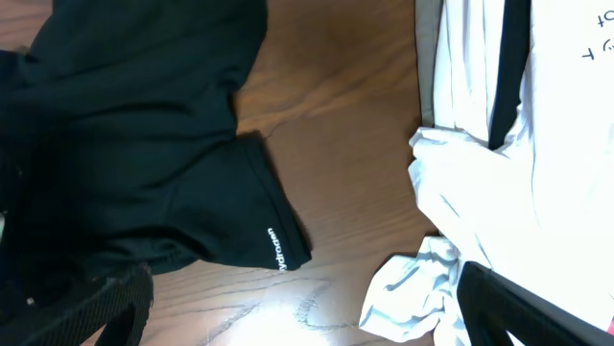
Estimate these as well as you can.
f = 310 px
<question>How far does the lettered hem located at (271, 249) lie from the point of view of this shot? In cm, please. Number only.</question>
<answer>33.2</answer>
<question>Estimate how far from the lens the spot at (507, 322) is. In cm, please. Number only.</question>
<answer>7.4</answer>
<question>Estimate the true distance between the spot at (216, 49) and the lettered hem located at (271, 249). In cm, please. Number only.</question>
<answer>23.3</answer>
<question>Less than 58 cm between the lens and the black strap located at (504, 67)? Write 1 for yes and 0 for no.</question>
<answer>1</answer>
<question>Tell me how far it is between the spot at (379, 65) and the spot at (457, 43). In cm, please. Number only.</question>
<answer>8.0</answer>
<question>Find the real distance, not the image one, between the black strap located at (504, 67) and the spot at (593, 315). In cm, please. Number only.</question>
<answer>24.5</answer>
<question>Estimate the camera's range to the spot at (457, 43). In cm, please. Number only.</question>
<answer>32.0</answer>
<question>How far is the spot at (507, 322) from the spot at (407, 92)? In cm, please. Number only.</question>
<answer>30.5</answer>
